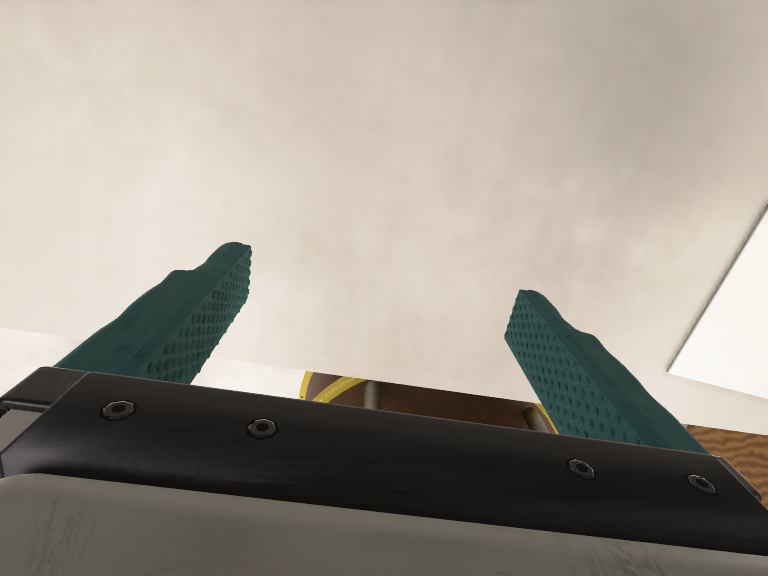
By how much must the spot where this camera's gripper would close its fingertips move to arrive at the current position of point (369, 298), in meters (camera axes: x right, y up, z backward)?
(-0.014, -0.008, -0.244)

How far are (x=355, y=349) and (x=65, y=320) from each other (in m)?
0.283

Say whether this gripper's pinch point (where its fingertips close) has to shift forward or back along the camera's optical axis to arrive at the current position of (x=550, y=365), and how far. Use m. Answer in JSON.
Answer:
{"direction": "back", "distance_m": 0.037}

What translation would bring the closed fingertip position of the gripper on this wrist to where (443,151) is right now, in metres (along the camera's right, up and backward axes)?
(0.051, 0.120, -0.194)

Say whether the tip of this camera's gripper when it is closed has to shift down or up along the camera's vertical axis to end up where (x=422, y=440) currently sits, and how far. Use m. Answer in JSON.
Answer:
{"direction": "down", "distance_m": 0.022}

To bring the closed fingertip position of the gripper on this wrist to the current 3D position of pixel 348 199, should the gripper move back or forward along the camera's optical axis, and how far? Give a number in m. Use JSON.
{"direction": "forward", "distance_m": 0.207}

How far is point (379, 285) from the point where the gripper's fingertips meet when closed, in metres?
0.239

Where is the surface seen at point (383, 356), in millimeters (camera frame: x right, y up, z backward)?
(-1, -70, -454)

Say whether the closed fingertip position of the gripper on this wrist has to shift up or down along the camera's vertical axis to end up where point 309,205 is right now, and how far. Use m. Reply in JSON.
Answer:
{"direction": "up", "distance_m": 0.076}

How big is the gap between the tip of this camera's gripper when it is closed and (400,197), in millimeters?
224

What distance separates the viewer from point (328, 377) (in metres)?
1.055

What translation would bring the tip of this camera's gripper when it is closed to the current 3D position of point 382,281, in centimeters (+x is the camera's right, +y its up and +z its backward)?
(-0.1, 0.9, -23.7)

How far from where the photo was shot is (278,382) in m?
1.576

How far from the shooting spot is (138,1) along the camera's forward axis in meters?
0.334

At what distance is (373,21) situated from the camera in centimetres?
34.2

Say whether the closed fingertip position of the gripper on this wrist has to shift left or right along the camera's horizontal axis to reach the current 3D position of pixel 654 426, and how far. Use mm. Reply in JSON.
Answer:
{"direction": "right", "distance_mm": 64}

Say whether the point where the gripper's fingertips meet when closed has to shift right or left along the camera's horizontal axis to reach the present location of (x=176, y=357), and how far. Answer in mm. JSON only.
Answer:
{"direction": "left", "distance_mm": 52}

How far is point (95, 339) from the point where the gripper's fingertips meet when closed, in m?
0.109

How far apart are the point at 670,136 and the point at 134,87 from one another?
17.63 inches

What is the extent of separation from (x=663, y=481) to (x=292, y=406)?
2.41 inches
